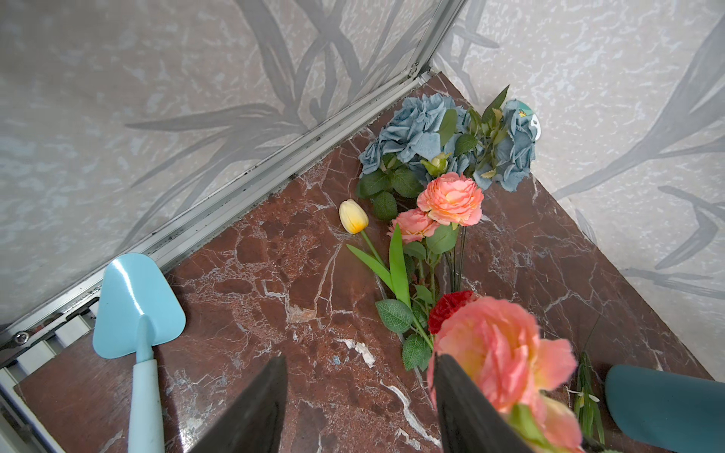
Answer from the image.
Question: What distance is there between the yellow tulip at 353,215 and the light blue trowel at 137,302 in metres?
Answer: about 0.241 m

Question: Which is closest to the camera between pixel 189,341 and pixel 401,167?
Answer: pixel 189,341

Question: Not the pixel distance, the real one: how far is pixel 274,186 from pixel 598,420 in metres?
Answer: about 0.591 m

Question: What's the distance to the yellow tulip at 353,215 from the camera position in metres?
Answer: about 0.335 m

